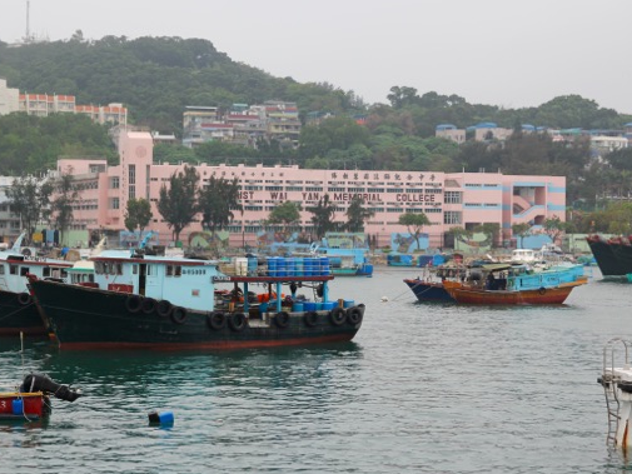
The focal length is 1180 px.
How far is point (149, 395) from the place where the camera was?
137 feet

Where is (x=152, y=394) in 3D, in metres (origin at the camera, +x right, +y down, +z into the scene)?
(-5.82, 5.60, 42.15)

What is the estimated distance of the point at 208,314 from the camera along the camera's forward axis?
52435 mm

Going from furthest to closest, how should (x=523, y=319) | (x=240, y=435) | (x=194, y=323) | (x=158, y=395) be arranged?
(x=523, y=319) → (x=194, y=323) → (x=158, y=395) → (x=240, y=435)

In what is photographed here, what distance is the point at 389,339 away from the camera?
62.9m

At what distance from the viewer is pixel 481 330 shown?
6726 cm

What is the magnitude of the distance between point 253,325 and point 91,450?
21292 mm

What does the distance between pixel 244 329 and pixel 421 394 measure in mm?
12362

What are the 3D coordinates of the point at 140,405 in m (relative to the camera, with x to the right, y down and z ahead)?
(-5.90, 5.69, 39.96)

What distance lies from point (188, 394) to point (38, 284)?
10.8 m

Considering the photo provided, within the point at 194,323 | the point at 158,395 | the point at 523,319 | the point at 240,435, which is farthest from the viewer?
the point at 523,319

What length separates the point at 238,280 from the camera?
5506cm

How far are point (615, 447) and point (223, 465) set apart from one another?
11.1 meters

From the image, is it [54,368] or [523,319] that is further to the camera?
[523,319]

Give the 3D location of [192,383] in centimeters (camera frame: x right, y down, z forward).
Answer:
(-465, 550, 4453)

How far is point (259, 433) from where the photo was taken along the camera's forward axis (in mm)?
35902

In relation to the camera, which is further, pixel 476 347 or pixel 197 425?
pixel 476 347

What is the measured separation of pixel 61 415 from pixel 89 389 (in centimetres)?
504

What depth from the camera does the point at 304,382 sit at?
1806 inches

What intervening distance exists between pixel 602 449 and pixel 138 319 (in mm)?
23356

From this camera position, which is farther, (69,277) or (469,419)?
(69,277)

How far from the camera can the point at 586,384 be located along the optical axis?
4592cm

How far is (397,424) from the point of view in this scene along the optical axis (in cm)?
3747
